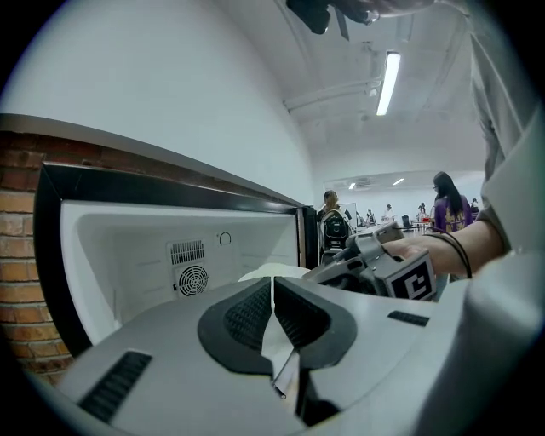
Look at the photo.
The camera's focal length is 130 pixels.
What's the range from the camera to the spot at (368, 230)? 7.0 inches
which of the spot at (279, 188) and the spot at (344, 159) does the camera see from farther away the spot at (344, 159)
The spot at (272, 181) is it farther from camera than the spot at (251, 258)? yes
